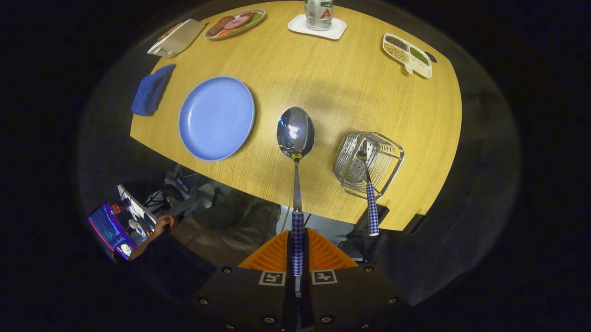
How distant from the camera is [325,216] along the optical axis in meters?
0.337

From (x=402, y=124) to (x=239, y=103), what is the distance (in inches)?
13.92

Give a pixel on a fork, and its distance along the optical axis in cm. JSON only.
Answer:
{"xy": [369, 193], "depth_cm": 20.4}

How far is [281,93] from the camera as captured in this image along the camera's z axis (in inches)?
10.44

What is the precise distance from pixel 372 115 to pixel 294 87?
0.171 meters

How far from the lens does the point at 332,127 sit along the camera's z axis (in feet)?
0.916

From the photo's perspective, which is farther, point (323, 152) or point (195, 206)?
point (195, 206)

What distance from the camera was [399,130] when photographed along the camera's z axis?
267 mm

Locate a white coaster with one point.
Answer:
(339, 31)

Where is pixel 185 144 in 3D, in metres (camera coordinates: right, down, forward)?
(-0.263, -0.073, 0.275)

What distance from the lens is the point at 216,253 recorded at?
266mm

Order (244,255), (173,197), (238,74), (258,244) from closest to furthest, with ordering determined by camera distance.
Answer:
(238,74) → (244,255) → (258,244) → (173,197)

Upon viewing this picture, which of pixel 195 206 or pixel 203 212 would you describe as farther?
pixel 195 206

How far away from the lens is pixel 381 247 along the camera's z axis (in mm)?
946

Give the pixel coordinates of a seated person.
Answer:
[217,230]

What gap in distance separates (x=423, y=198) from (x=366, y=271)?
1.282 feet

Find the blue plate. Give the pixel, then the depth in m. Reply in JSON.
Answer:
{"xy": [217, 117], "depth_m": 0.279}

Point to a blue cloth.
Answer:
[151,90]

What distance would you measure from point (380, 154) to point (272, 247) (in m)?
0.279

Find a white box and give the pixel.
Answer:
(175,38)

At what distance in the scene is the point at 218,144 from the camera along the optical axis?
293 mm

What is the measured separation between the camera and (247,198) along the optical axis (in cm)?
75.3

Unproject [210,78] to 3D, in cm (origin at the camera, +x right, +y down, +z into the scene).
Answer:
(-22.0, -26.6, 25.3)
